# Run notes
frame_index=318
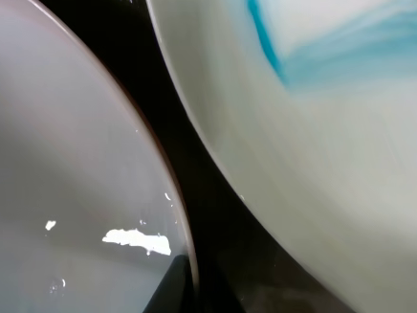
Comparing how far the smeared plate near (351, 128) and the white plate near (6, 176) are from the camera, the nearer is the smeared plate.
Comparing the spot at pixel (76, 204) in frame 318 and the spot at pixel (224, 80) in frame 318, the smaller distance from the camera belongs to the spot at pixel (224, 80) in frame 318.
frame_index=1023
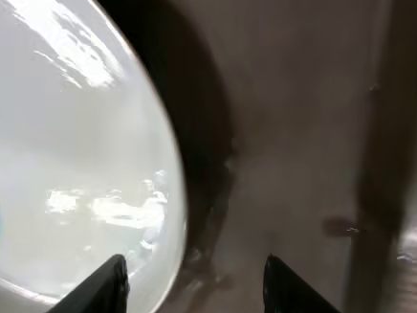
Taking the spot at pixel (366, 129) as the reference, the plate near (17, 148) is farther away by 2.3 cm.
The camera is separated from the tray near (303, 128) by 10.8 cm.
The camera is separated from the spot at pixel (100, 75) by 10.8 cm.
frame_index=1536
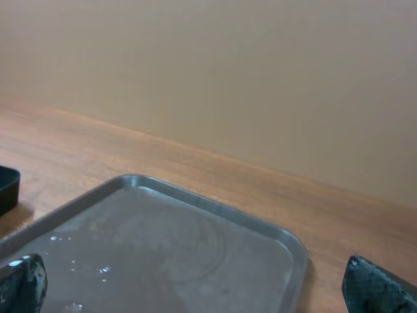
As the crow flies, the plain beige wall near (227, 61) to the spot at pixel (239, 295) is 42.7 cm.
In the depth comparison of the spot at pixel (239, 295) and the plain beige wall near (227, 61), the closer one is the spot at pixel (239, 295).
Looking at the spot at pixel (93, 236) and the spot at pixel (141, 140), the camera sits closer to the spot at pixel (93, 236).
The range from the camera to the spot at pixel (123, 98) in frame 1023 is 11.0 cm.
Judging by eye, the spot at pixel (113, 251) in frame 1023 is 13.4 cm from the camera.
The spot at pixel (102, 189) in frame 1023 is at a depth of 12.5 cm.
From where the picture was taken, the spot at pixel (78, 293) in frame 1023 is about 6.7 cm away.
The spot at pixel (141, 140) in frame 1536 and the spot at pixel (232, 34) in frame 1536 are 28.5 cm apart.
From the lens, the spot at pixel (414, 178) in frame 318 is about 7.8 cm away.
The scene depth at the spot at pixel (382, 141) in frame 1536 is 55.9 cm.
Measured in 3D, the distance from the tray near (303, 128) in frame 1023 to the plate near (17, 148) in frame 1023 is 11.5 cm.
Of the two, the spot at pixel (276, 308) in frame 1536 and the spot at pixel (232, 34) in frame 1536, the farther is the spot at pixel (232, 34) in frame 1536.
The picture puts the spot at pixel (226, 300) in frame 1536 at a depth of 31.4 cm.
